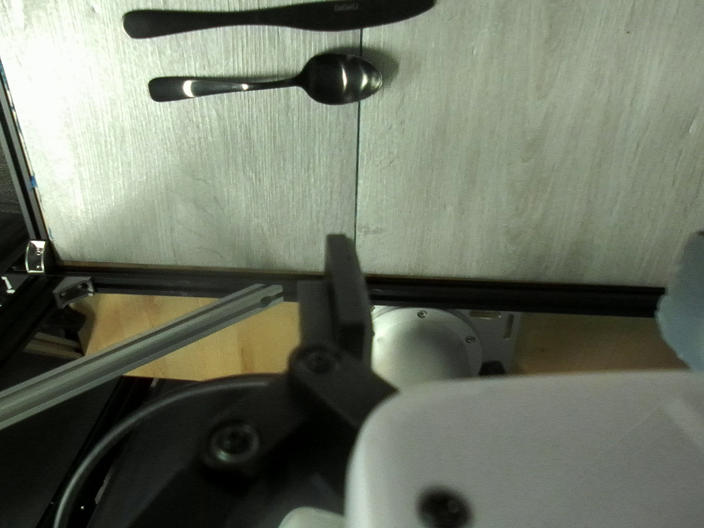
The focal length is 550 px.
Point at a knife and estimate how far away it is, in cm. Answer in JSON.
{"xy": [345, 15], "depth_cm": 41.4}
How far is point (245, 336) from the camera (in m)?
0.600
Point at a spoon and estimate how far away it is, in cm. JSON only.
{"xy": [338, 77], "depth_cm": 42.3}
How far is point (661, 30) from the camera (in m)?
0.392
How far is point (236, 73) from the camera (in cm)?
45.1
